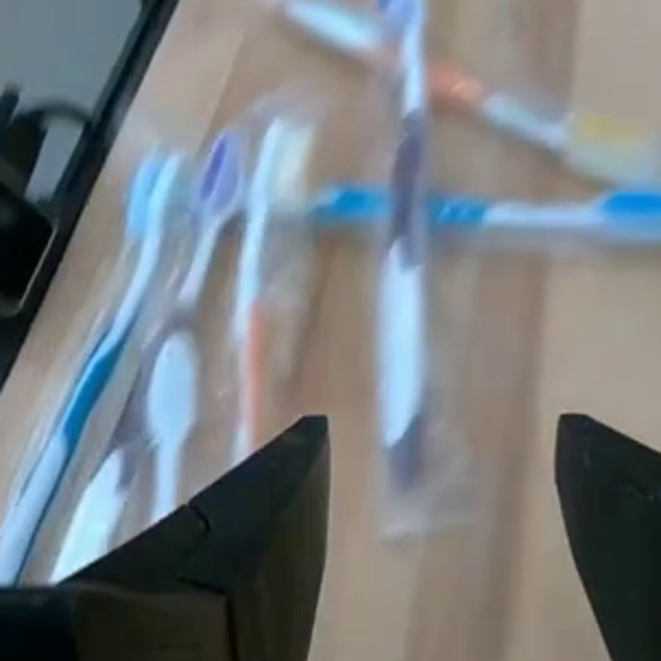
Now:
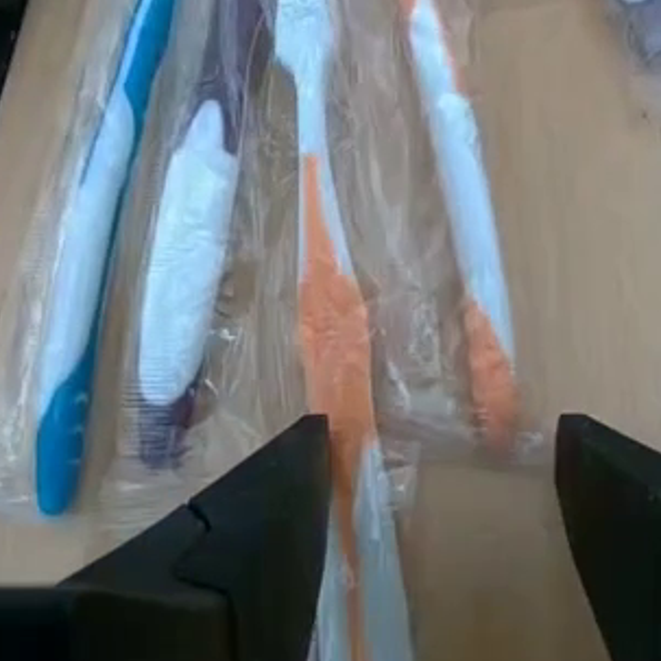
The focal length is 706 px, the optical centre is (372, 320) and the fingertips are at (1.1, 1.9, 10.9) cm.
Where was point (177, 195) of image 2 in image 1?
[86, 507]
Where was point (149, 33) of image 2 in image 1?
[84, 397]
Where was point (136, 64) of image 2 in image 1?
[74, 416]
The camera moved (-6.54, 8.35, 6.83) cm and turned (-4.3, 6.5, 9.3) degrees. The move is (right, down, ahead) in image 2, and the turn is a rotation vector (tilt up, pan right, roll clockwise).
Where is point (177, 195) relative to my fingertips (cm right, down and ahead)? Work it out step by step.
In image 1: (86, 507)
Lens distortion: small
Corrected for the turn = (86, 507) rotated by (4.3, -6.5, -9.3) degrees = (27, 511)
Disparity in y = 511 − 195 = 316 px
Pixels from centre = 511 − 320 = 191 px
Depth = (focal length × move down − pixels from centre × move ahead) / disparity = (706 × 8.35 − 191 × 6.83) / 316 = (5895.1 − 1304.53) / 316 = 4590.57 / 316 = 14.5 cm
Right of the camera = (x − centre x) × depth / focal length = (177 − 372) × 14.5 / 706 = -4.0 cm
Down from the camera = (y − centre y) × depth / focal length = (195 − 320) × 14.5 / 706 = -2.6 cm
Offset = (right, down, depth) − fingertips = (-4.0, -2.6, 14.5) − (1.1, 1.9, 10.9) = (-5.1, -4.5, 3.6) cm
Between the fingers? no
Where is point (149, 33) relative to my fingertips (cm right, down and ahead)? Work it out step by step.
In image 1: (84, 397)
Lens distortion: small
Corrected for the turn = (84, 397) rotated by (4.3, -6.5, -9.3) degrees = (2, 401)
Disparity in y = 401 − 33 = 368 px
Pixels from centre = 401 − 320 = 81 px
Depth = (focal length × move down − pixels from centre × move ahead) / disparity = (706 × 8.35 − 81 × 6.83) / 368 = (5895.1 − 553.23) / 368 = 5341.87 / 368 = 14.5 cm
Right of the camera = (x − centre x) × depth / focal length = (149 − 372) × 14.5 / 706 = -4.6 cm
Down from the camera = (y − centre y) × depth / focal length = (33 − 320) × 14.5 / 706 = -5.9 cm
Offset = (right, down, depth) − fingertips = (-4.6, -5.9, 14.5) − (1.1, 1.9, 10.9) = (-5.7, -7.8, 3.6) cm
Between the fingers? no
